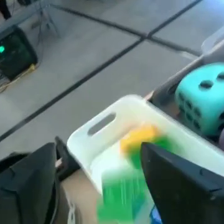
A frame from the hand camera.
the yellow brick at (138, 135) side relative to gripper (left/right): Right
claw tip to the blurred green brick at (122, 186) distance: 0.192m
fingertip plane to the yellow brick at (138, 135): 0.196m
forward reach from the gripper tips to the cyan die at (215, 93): 0.166m
